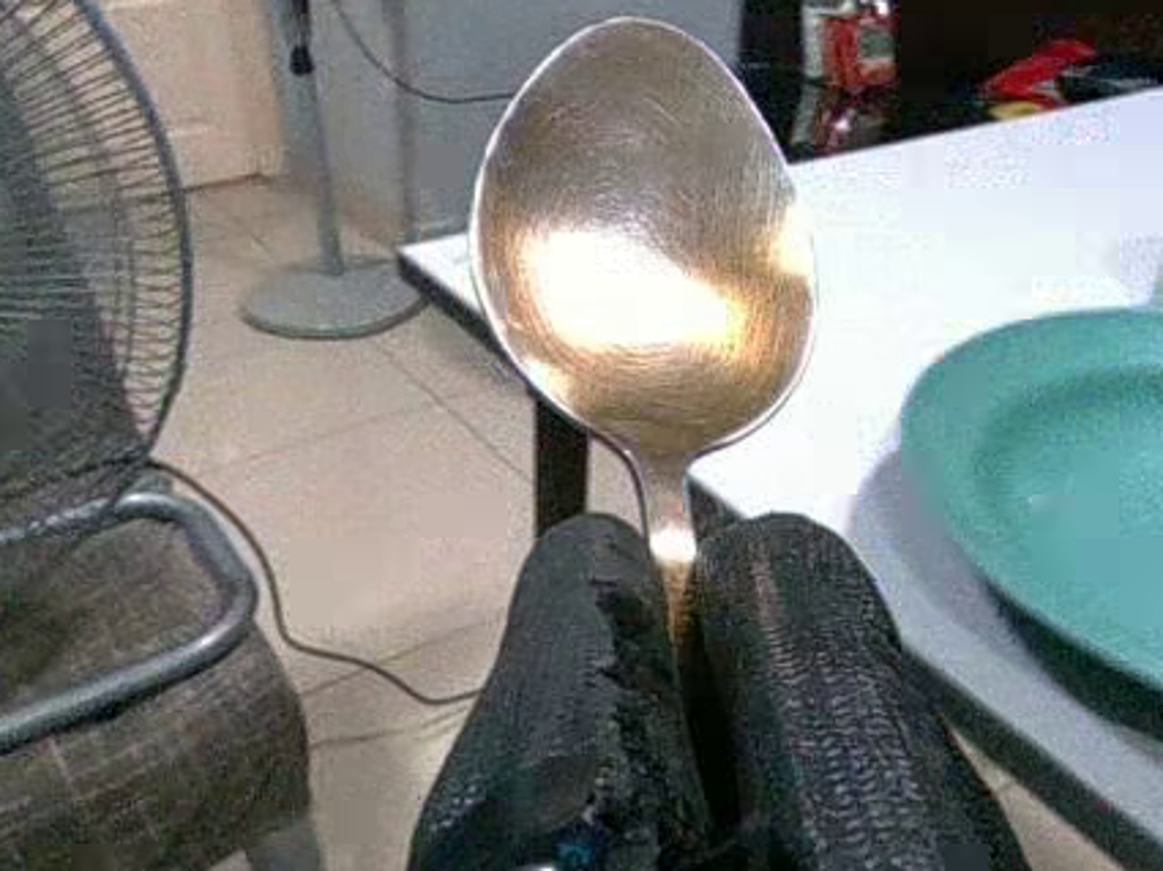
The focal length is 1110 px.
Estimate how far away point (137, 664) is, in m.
0.654
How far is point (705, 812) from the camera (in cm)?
6.7
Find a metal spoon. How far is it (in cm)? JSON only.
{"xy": [645, 249], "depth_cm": 13.1}
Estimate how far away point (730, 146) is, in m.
0.134
